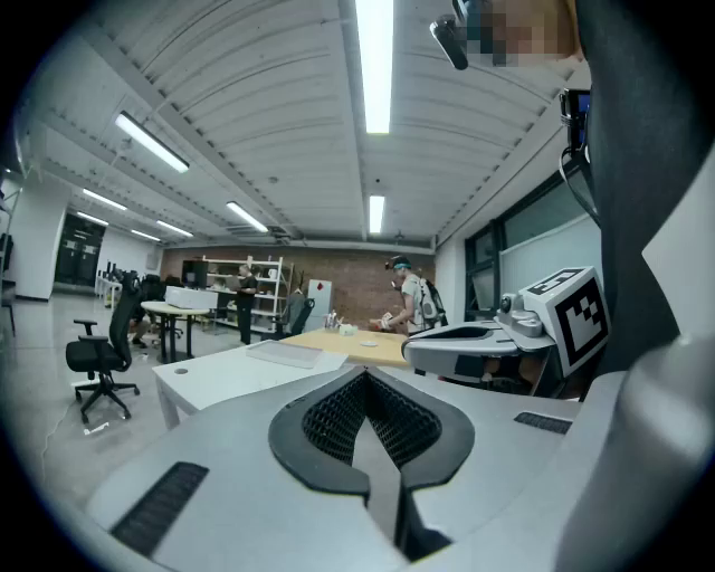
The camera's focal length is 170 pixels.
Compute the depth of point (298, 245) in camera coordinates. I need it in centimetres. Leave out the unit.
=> 441
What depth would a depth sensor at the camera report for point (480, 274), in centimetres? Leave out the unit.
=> 283
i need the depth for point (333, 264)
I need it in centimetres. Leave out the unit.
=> 450
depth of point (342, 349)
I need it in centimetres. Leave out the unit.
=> 120
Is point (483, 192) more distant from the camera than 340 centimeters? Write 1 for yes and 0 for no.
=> 0
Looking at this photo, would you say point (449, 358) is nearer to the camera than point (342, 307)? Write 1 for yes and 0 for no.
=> 1
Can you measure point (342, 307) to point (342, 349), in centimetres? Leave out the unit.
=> 321
